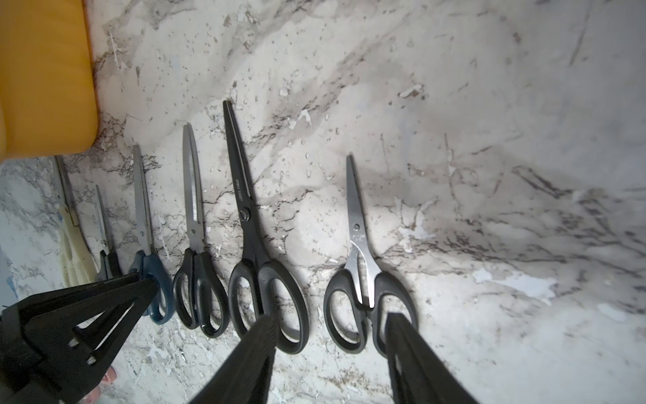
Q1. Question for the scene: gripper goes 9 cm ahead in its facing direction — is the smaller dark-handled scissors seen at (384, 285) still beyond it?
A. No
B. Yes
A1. A

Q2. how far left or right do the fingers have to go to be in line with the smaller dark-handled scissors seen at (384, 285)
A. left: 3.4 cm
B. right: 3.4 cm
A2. B

